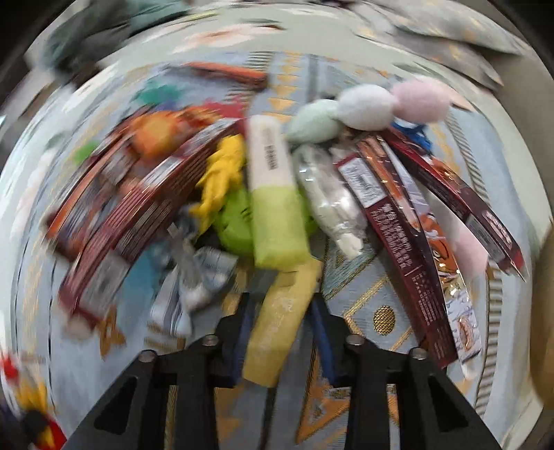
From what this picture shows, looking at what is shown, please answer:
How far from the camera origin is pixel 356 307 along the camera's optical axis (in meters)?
0.122

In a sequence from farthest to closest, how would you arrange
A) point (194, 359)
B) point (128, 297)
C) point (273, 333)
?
point (128, 297)
point (273, 333)
point (194, 359)

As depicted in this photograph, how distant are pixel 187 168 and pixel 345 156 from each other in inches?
3.76

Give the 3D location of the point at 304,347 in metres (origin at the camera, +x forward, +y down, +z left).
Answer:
(0.115, 0.060, -0.015)

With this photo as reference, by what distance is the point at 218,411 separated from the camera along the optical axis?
3.95 inches

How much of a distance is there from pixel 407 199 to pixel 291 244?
0.251ft

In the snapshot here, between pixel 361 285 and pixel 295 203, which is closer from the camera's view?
pixel 295 203

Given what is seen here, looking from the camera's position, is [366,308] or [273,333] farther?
[366,308]

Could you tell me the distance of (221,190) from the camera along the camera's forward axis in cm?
10.3

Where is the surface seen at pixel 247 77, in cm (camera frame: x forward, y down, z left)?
(16.7, -16.9, 3.1)

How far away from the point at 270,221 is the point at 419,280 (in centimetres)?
9.5

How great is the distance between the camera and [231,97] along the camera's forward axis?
17.8 cm

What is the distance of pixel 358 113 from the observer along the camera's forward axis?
0.333 ft

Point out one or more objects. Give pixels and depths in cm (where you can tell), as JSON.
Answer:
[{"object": "tube", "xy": [273, 194], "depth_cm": 10.3}, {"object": "clear crinkled bag", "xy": [328, 197]}]

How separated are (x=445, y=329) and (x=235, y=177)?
156 millimetres

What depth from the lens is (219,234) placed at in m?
0.111

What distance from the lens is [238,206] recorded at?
0.110 metres

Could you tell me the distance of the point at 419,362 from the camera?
0.057 m
